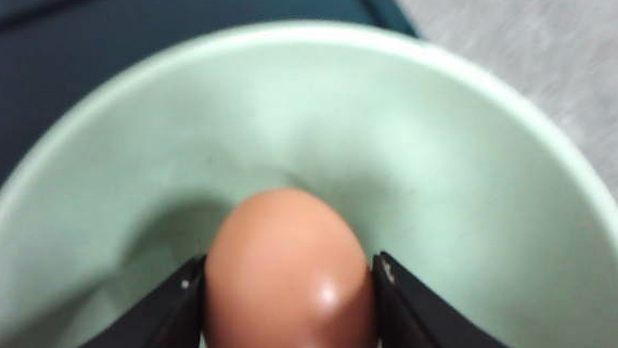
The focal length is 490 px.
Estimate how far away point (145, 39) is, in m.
0.170
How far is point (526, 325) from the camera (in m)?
0.129
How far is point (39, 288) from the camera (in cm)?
10.5
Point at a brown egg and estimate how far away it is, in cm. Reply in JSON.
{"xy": [292, 325], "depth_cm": 10.3}
